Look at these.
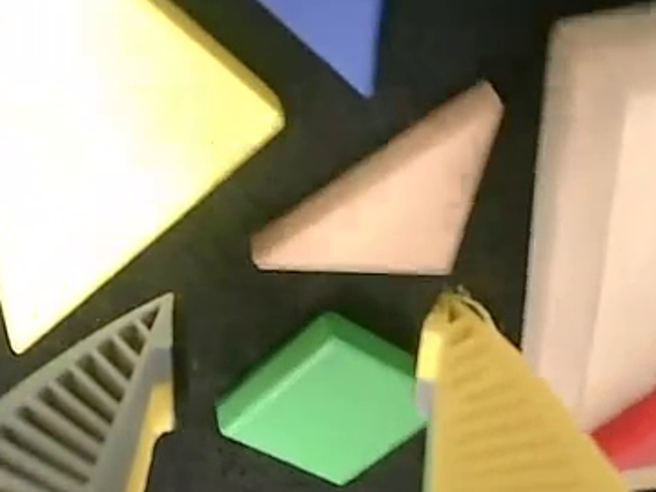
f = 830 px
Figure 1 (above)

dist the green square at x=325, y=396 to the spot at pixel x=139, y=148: 6.9 centimeters.
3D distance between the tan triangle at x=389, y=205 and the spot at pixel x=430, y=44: 2.7 centimeters.
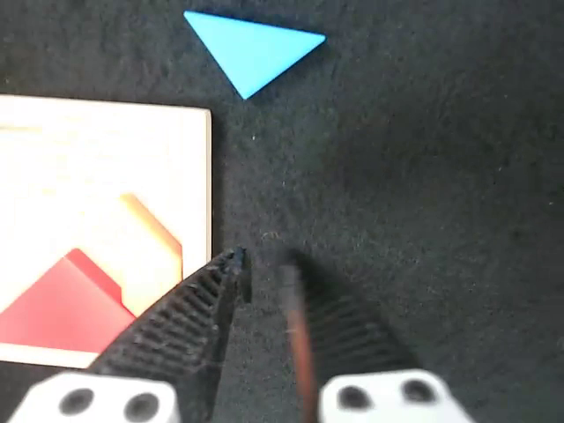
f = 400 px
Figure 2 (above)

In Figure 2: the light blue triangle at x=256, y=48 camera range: 13.5 centimeters.
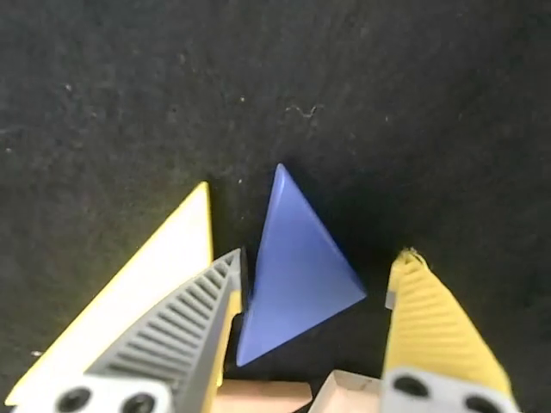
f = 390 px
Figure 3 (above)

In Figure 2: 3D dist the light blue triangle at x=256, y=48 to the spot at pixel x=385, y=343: 10.0 centimeters.
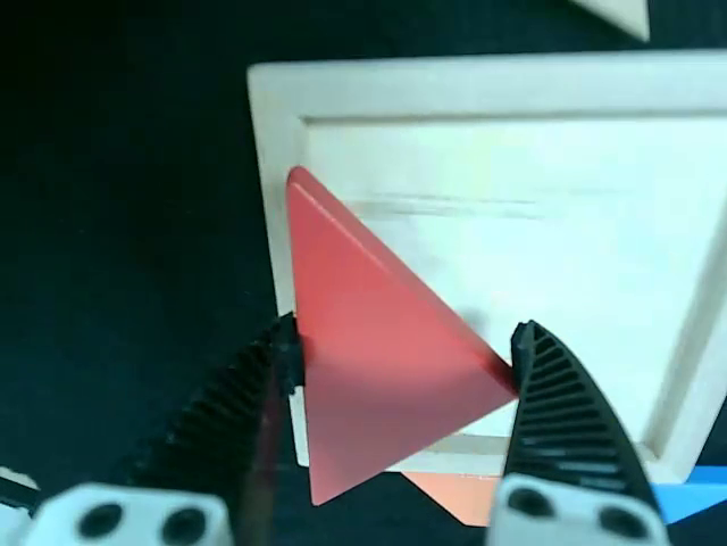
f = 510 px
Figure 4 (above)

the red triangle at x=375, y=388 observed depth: 12.7 centimeters.
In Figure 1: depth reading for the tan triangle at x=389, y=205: 13.7 centimeters.
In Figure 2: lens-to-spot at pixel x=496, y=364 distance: 18.1 centimeters.
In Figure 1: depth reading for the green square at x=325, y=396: 16.8 centimeters.
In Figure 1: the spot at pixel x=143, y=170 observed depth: 12.6 centimeters.
